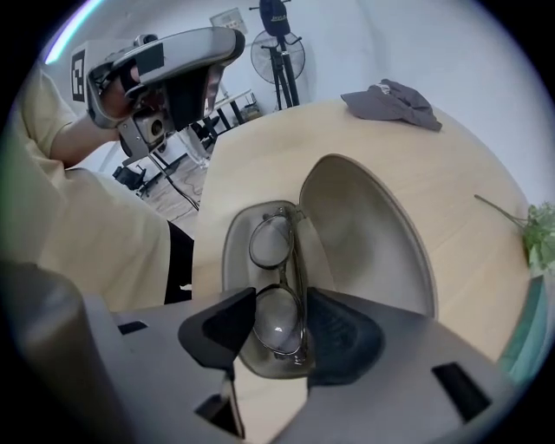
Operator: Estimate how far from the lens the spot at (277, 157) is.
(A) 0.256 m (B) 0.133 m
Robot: (A) 0.256 m
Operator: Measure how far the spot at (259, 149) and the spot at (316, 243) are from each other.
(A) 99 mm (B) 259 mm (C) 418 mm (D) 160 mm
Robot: (B) 259 mm
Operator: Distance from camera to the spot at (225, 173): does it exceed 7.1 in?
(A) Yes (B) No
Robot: (A) Yes
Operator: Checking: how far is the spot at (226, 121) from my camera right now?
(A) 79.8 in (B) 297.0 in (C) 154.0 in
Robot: (A) 79.8 in
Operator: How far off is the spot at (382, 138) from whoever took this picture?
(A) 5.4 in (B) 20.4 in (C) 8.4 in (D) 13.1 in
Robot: (C) 8.4 in
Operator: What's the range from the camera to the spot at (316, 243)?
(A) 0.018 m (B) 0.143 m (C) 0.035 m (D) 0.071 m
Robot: (B) 0.143 m
